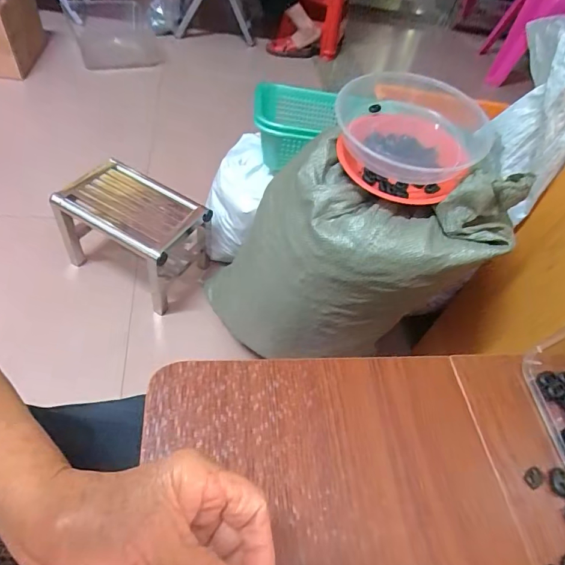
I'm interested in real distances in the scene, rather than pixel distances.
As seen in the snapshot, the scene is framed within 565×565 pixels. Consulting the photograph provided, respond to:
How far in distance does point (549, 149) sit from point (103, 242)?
100.0cm

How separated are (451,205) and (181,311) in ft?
2.218

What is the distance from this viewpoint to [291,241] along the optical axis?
0.635 meters

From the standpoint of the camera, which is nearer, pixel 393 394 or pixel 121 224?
pixel 393 394

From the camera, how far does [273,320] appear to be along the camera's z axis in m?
0.716

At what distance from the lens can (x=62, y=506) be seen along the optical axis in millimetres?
191

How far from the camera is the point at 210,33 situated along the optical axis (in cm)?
207.9

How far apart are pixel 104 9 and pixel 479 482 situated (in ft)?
7.209

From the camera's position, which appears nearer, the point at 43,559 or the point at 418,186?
the point at 43,559

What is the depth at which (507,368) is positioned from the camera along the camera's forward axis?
0.403m

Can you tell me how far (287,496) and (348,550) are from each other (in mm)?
57

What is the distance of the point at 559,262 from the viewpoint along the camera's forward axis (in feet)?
2.059

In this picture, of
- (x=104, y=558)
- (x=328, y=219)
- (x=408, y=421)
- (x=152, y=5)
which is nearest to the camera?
(x=104, y=558)

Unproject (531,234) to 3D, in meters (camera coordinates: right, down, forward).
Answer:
(0.408, -0.079, 0.663)

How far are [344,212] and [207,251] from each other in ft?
1.883

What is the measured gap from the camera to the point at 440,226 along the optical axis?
0.570 m

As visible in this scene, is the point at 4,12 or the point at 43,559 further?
the point at 4,12

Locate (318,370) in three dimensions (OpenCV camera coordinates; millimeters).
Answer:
(33, 80, 368)

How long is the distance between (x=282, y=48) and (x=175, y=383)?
209.6 cm

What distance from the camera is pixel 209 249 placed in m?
1.070

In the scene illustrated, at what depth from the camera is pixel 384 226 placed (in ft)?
1.838

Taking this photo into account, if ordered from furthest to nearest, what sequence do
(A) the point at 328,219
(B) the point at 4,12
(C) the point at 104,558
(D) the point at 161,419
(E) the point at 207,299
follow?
1. (B) the point at 4,12
2. (E) the point at 207,299
3. (A) the point at 328,219
4. (D) the point at 161,419
5. (C) the point at 104,558

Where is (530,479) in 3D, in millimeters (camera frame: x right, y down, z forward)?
(211, 168, 343)
